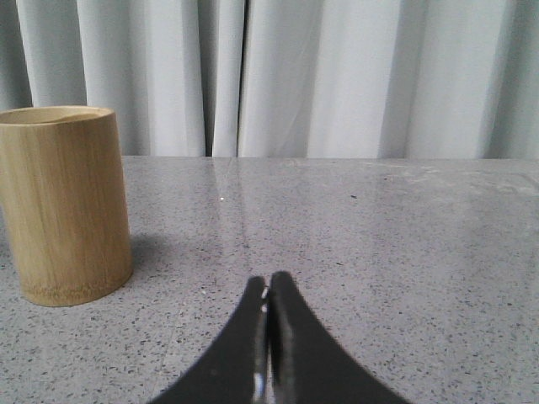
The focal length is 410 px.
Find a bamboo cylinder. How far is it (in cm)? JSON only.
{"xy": [62, 191], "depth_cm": 26.2}
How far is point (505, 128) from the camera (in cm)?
70.6
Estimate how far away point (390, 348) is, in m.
0.254
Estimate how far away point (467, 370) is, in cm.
23.8
